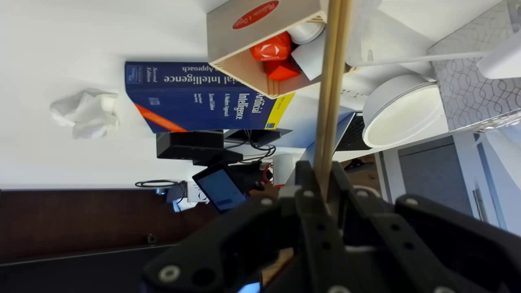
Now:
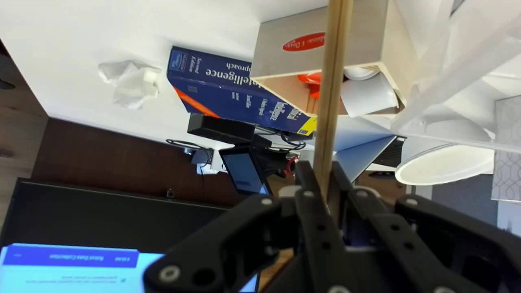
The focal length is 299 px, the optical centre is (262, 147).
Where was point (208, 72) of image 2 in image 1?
[166, 79]
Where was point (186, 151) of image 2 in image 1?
[159, 192]
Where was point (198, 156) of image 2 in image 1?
[172, 193]
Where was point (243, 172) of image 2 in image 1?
[222, 190]
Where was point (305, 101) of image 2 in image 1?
[264, 84]
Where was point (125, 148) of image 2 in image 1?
[94, 204]
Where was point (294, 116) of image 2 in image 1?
[258, 108]
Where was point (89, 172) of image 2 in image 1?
[59, 239]
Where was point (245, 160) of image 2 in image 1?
[221, 178]
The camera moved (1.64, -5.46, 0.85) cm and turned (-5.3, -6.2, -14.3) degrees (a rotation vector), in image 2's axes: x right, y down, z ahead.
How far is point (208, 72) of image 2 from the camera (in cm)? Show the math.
In image 1: (166, 79)
Lens distortion: small
Without the rotation = (166, 79) rotated by (5.3, 6.2, 14.3) degrees = (221, 34)
Disparity in y = 34 − 72 = -38 px
Pixels from centre = 34 − 147 = -113 px
Depth = (focal length × move down − pixels from centre × move ahead) / disparity = (299 × (-5.46) − (-113) × 0.85) / (-38) = (-1632.54 − (-96.05)) / (-38) = -1536.49 / (-38) = 40.4 cm
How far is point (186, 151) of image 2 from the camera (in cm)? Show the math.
In image 1: (159, 192)
Lens distortion: small
Without the rotation = (159, 192) rotated by (5.3, 6.2, 14.3) degrees = (190, 141)
Disparity in y = 141 − 151 = -10 px
Pixels from centre = 141 − 147 = -6 px
Depth = (focal length × move down − pixels from centre × move ahead) / disparity = (299 × (-5.46) − (-6) × 0.85) / (-10) = (-1632.54 − (-5.1)) / (-10) = -1627.44 / (-10) = 162.7 cm
